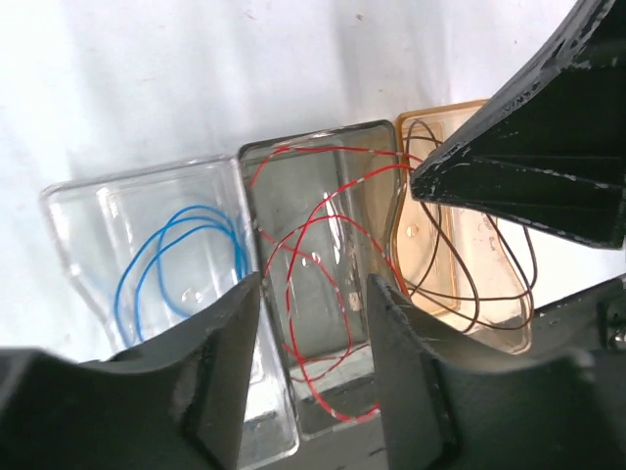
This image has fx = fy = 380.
Estimate the distance from the camera to the surface at (314, 382). Give it in cm. Tell me briefly. Answer: Around 27.1cm.
Please report the distance between the lens and the surface at (313, 141). Give it in cm. Tell me briefly. Answer: Approximately 25.4cm.
quick check: the surface at (456, 48) or the surface at (41, 324) closer to cam? Tell me briefly. Answer: The surface at (41, 324).
For my depth test, please say which of the surface at (343, 122) and the surface at (571, 24) is the farther object. Tell me briefly. Answer: I'd go with the surface at (343, 122).
what depth is the surface at (418, 265) at
Give it in cm. Tell me briefly. Answer: The depth is 28.6cm.
In three-dimensional space, how far apart are the surface at (314, 382) and the surface at (41, 324) in cm? Tell me briefly. Answer: Estimated: 17.3cm.
